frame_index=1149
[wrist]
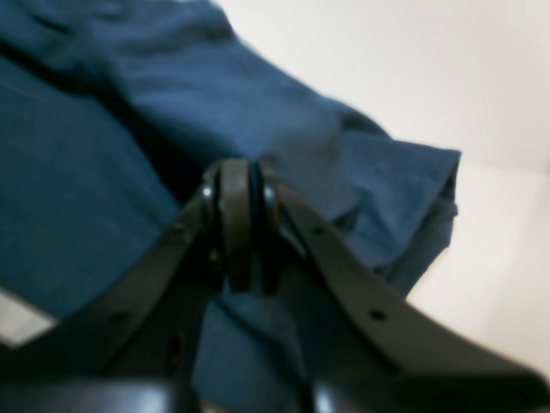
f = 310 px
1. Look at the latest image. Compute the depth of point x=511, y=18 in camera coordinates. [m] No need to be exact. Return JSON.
{"answer_m": 0.27}
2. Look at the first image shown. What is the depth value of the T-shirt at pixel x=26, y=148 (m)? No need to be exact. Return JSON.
{"answer_m": 0.17}
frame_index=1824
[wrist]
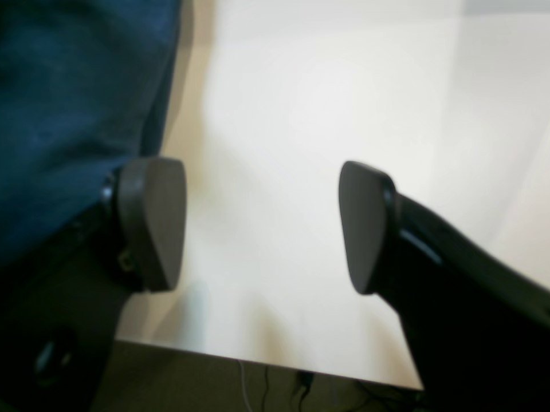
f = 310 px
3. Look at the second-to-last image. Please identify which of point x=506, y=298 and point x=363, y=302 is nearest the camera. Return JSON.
{"answer": "point x=363, y=302"}
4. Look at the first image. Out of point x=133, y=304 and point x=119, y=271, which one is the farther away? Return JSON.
{"answer": "point x=119, y=271"}
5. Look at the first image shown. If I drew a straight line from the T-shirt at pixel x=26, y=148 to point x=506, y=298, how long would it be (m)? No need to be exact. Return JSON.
{"answer_m": 0.33}
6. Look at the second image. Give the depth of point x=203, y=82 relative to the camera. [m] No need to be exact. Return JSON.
{"answer_m": 0.19}
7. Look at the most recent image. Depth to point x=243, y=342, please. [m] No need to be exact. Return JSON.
{"answer_m": 0.19}
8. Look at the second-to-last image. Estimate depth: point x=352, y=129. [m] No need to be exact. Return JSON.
{"answer_m": 0.20}
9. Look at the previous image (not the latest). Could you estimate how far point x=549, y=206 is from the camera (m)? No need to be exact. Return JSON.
{"answer_m": 0.25}
